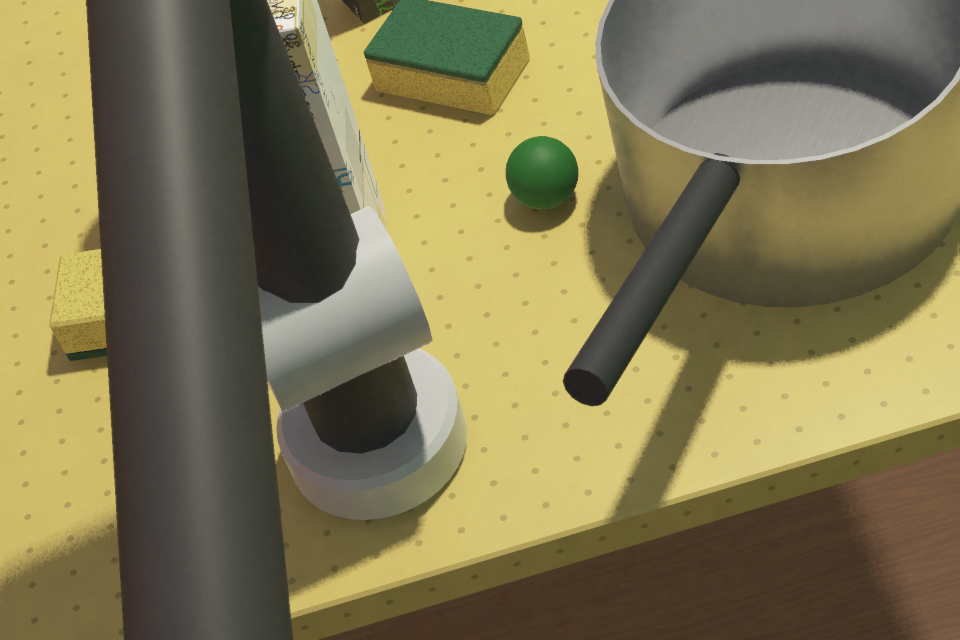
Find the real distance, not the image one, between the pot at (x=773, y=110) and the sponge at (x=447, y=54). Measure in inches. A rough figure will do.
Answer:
8
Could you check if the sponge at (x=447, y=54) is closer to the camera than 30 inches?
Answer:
No.
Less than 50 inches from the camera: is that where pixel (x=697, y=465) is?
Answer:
Yes.
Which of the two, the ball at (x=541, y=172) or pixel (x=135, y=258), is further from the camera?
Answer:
ball at (x=541, y=172)
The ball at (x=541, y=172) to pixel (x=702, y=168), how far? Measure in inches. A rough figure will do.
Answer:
6
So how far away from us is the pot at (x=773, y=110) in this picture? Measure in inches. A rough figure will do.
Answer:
42
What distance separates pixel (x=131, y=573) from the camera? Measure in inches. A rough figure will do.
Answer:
24
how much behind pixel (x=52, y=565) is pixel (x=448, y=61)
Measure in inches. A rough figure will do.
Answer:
6
